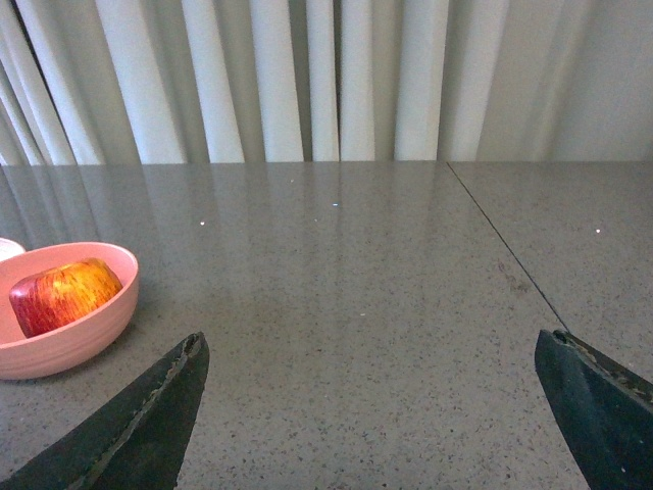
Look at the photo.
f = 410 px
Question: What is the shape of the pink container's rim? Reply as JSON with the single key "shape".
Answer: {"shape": "round"}

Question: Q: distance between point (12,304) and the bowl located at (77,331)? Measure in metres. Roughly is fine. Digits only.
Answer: 0.07

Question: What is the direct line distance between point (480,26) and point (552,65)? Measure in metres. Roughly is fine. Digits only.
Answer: 0.15

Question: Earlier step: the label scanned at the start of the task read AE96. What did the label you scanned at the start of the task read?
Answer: It read AE96.

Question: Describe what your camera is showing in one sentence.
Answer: A pink bowl holding a red and yellow fruit-like object sits at the left of a speckled grey surface, with a pale pleated curtain behind it and two dark gripper fingers in the foreground.

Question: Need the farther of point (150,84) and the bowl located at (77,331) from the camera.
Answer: point (150,84)

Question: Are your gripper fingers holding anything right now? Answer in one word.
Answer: No

